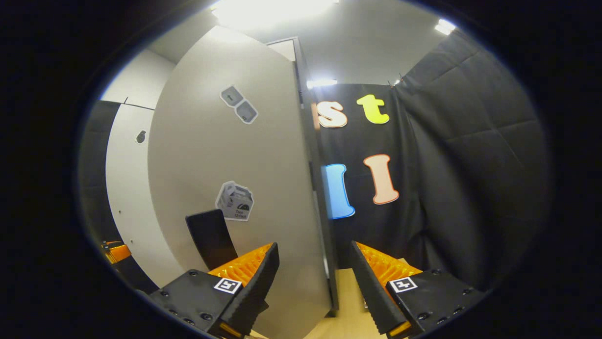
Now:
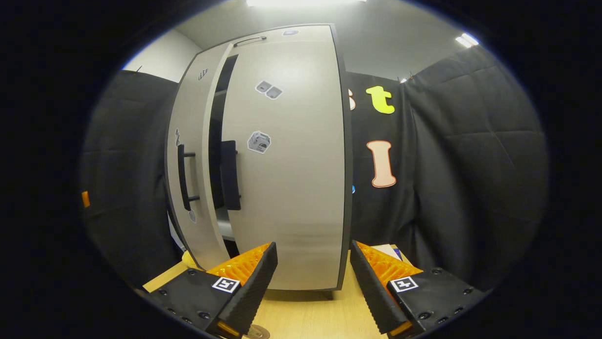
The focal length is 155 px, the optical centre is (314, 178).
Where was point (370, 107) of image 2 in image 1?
[363, 119]
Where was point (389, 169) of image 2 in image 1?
[391, 183]
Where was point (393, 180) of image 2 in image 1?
[396, 195]
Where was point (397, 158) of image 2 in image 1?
[398, 171]
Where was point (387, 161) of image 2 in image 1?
[387, 175]
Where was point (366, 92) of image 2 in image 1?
[357, 103]
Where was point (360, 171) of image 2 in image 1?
[358, 189]
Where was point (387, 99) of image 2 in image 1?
[380, 107]
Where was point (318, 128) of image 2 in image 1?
[285, 173]
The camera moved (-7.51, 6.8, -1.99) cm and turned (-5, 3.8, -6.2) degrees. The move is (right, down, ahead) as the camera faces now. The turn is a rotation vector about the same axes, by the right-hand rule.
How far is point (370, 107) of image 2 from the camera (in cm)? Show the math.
Same point in image 1: (363, 119)
Lens distortion: too large to triangulate
Depth ≈ 89.3 cm
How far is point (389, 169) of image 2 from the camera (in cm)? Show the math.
Same point in image 1: (391, 183)
Lens distortion: too large to triangulate
Depth ≈ 87.2 cm
